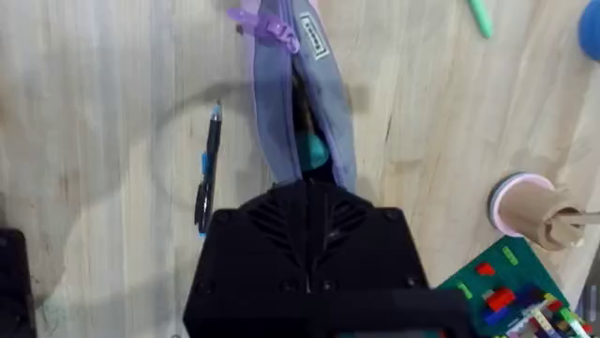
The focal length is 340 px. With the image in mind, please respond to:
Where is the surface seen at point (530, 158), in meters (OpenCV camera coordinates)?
(0.270, -0.007, 0.409)

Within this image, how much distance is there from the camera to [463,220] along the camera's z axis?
1.382 feet

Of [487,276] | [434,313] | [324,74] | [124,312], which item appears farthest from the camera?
[487,276]

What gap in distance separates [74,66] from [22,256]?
213mm

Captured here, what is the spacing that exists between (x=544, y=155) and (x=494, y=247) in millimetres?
128

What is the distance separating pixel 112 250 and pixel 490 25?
1.549 feet

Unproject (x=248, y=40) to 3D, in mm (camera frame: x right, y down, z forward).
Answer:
(-53, -119, 332)

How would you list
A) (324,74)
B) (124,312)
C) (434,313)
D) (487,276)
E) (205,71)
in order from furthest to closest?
(487,276)
(124,312)
(205,71)
(324,74)
(434,313)

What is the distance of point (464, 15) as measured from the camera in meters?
0.357

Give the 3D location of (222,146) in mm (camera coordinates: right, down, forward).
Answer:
(-87, -18, 364)

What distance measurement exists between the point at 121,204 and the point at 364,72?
0.294 meters

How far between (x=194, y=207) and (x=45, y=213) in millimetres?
153

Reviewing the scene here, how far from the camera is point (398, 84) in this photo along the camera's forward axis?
368 millimetres

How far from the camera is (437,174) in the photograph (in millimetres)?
401

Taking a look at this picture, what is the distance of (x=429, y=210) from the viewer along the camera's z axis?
41.3cm

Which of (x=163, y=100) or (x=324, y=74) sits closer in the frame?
(x=324, y=74)

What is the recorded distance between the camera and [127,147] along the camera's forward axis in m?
0.353

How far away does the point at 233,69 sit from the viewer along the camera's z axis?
34.5 cm

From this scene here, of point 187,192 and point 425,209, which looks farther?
point 425,209

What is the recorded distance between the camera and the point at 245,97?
0.353 m

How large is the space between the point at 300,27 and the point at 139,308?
1.191 feet

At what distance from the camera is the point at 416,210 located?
0.411m

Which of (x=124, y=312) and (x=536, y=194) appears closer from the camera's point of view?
(x=536, y=194)
